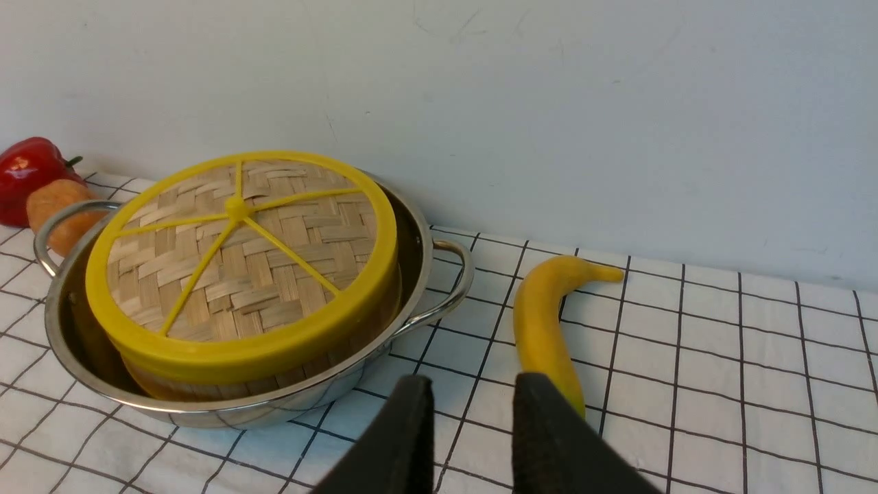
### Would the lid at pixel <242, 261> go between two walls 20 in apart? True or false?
True.

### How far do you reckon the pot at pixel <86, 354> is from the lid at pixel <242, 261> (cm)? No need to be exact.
12 cm.

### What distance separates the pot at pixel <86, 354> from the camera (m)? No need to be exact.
0.42 m.

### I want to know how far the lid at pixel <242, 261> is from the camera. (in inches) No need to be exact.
17 in.

